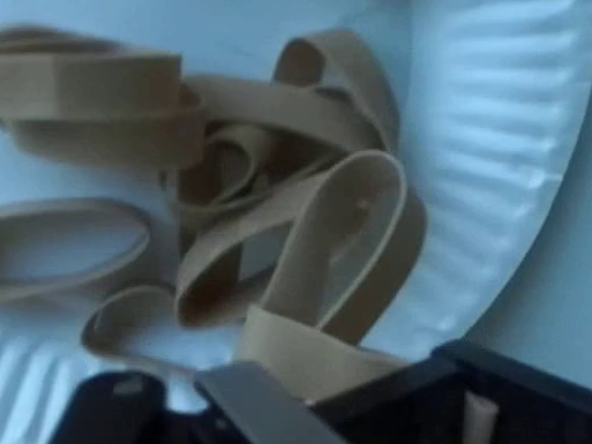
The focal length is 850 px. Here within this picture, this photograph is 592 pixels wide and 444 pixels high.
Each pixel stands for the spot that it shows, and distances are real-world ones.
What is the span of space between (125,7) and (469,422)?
139 mm

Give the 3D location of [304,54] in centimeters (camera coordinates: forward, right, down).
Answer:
(21.7, 0.2, -4.3)

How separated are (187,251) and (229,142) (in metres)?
0.031

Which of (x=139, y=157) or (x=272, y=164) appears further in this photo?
(x=272, y=164)

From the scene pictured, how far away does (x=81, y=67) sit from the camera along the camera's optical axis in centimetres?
17.0

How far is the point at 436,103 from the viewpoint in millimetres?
226

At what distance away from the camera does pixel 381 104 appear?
0.215 meters

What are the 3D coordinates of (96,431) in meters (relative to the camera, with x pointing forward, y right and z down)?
(0.108, -0.026, 0.027)

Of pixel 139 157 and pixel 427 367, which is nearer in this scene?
pixel 427 367

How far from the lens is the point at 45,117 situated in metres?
0.172

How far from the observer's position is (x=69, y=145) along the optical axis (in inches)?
7.15

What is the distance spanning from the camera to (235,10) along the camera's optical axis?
214 millimetres

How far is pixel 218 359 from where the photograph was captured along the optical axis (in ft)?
0.786

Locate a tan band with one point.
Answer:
(312,356)

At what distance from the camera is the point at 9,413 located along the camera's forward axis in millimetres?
227

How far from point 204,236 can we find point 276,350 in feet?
0.207

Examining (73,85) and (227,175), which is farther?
(227,175)

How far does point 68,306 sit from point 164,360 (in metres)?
0.031
